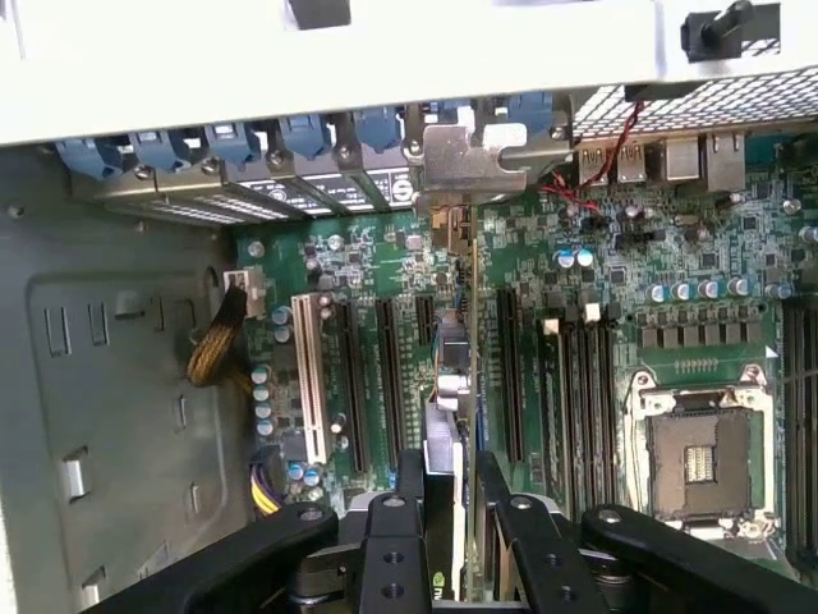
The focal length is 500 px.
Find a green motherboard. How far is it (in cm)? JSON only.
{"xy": [602, 256], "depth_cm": 25.3}
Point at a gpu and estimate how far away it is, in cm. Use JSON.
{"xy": [451, 383], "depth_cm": 14.4}
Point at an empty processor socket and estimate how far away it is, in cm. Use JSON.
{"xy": [697, 461], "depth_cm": 25.9}
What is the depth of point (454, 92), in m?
0.103
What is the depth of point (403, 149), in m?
0.146
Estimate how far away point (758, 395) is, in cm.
25.2
